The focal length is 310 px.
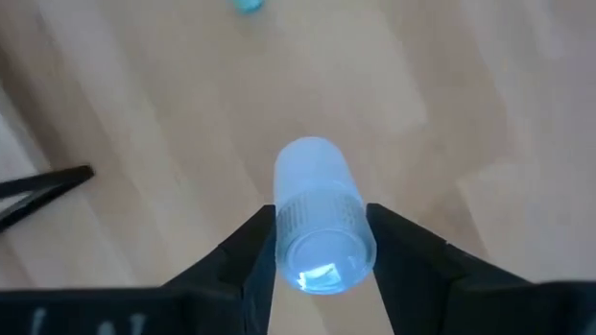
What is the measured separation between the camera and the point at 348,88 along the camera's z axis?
8.99 inches

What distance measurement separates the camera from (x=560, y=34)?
0.21 m

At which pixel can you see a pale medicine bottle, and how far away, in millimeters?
[314,216], 93 millimeters

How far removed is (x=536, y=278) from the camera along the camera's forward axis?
0.782ft

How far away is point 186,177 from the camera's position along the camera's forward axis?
0.838 feet

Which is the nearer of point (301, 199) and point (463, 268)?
point (463, 268)

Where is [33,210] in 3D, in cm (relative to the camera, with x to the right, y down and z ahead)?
(-23.3, 3.8, 26.5)

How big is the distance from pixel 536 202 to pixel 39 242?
0.42 meters

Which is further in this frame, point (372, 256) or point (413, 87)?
point (413, 87)

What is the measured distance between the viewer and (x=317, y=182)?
0.11m

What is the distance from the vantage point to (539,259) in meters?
0.23

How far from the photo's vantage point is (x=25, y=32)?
0.814 ft

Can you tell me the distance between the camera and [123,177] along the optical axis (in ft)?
0.86

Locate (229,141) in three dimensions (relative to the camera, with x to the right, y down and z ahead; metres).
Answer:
(-0.054, -0.021, 0.246)

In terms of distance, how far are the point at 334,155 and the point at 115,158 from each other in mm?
210

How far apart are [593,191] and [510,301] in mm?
251

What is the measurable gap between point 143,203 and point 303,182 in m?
0.21

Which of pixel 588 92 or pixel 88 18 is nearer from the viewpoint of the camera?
pixel 588 92
